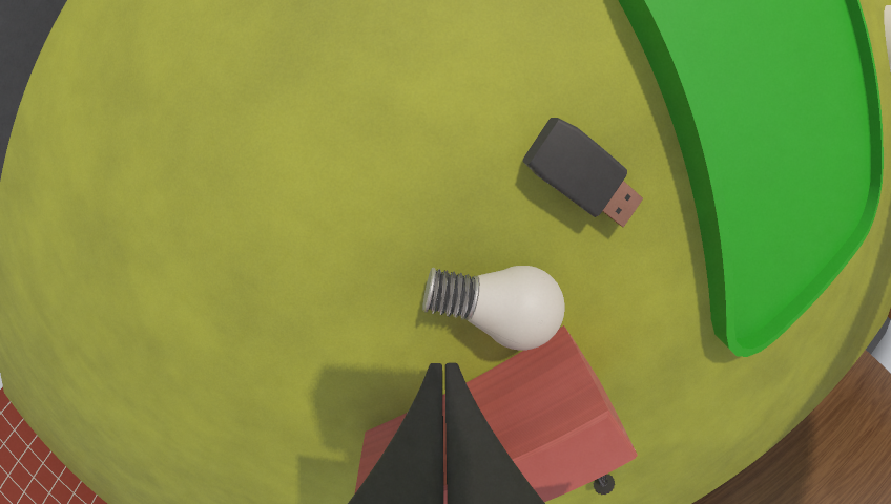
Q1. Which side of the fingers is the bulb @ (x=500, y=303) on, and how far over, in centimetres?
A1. right 1.6 centimetres

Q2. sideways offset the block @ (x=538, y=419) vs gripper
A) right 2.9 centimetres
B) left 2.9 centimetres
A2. A

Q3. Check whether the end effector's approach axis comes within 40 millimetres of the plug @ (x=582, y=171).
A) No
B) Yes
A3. A

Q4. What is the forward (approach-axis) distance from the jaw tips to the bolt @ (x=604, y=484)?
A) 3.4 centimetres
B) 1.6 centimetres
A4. B

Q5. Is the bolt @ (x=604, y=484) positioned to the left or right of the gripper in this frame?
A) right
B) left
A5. A

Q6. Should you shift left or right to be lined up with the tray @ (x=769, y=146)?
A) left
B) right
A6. B

